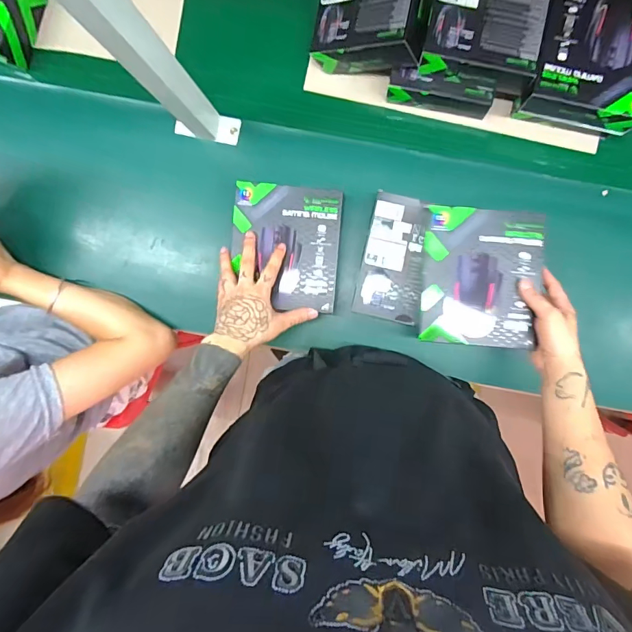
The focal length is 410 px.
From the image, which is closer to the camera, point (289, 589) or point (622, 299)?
point (289, 589)

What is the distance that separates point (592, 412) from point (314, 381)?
317 millimetres

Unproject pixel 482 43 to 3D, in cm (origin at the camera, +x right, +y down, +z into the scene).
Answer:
(22.2, -36.2, 51.0)

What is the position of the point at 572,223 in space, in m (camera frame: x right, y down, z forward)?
(0.456, -0.165, 0.674)

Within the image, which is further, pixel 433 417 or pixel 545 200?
pixel 545 200

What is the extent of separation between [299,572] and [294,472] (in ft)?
0.264

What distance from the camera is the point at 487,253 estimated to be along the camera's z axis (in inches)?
20.47

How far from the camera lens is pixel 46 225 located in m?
0.710

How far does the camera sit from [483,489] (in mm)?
297

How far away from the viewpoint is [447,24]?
0.515 metres

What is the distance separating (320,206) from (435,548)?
18.34 inches

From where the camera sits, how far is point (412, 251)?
1.930 ft

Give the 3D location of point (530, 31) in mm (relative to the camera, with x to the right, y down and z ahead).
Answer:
(285, -377, 501)

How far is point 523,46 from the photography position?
0.503 m

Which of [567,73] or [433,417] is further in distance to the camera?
[567,73]

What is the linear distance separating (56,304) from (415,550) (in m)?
0.612

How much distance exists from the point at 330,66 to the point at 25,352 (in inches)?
27.32

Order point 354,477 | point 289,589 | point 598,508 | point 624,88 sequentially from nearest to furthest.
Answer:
point 289,589
point 354,477
point 598,508
point 624,88

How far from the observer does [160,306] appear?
686 millimetres

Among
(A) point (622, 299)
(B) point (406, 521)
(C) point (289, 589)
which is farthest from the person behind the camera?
(A) point (622, 299)

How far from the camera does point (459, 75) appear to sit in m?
0.556

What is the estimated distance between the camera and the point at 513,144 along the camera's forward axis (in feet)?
2.247

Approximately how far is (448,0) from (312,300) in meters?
0.443
